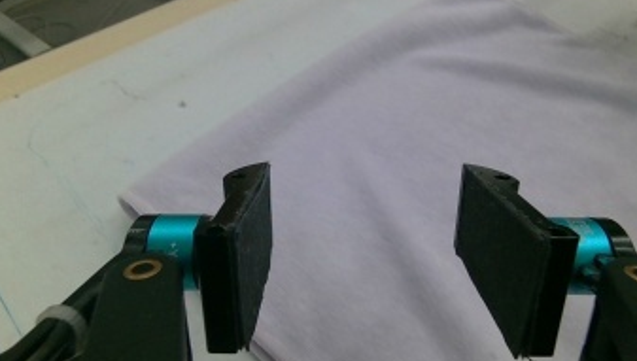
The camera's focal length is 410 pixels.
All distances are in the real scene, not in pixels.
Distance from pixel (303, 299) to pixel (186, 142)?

Approximately 13.2 cm

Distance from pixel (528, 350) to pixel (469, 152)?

Approximately 20.5 cm

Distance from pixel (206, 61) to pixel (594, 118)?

Approximately 29.2 cm

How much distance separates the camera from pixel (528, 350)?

Approximately 7.4 cm

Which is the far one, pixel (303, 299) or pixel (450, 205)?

Pixel (450, 205)

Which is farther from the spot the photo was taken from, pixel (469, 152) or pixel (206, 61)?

Pixel (206, 61)

